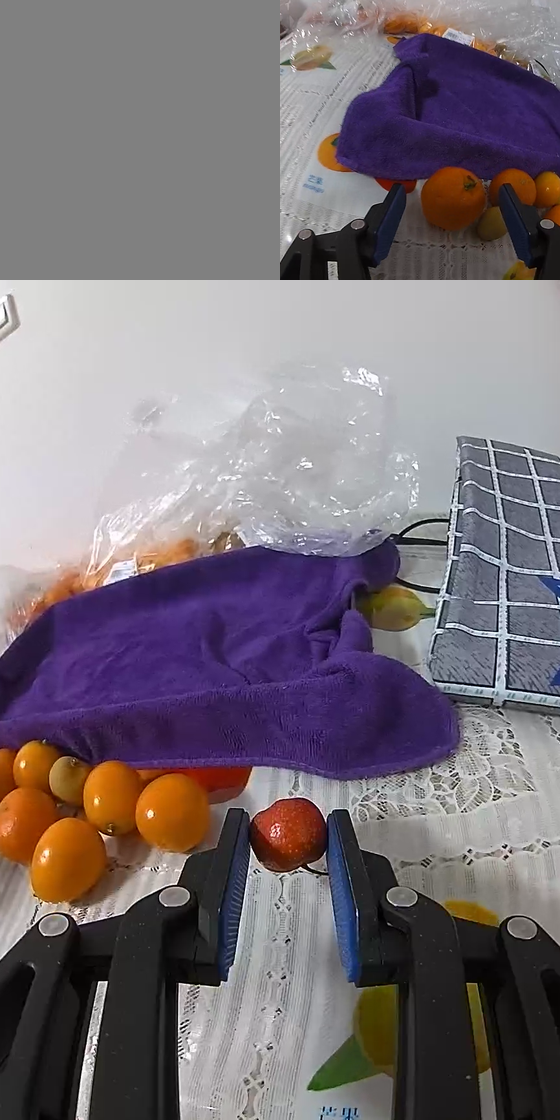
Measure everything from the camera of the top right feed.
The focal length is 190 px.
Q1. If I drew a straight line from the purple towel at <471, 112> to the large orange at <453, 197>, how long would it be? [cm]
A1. 12.8 centimetres

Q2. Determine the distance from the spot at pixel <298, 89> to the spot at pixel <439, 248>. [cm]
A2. 20.3 centimetres

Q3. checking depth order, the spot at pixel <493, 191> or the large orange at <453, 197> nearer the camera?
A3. the large orange at <453, 197>

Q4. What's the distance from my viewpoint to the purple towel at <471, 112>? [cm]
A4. 20.9 centimetres

